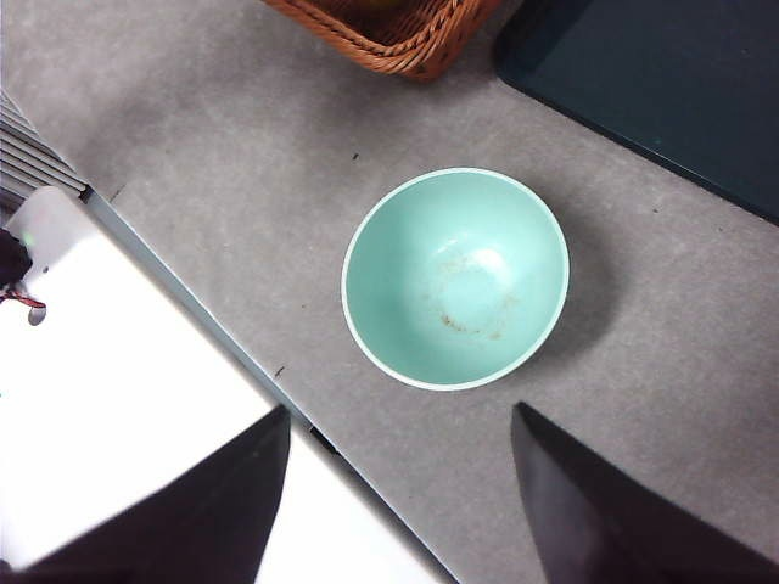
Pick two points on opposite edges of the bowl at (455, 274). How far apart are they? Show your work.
True size ≈ 12.3 cm
Edge pixels: (342, 279), (567, 279)
Apparent size = 567 - 342 = 225 px
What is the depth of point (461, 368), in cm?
30.3
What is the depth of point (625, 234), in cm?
31.6
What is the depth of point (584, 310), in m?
0.312
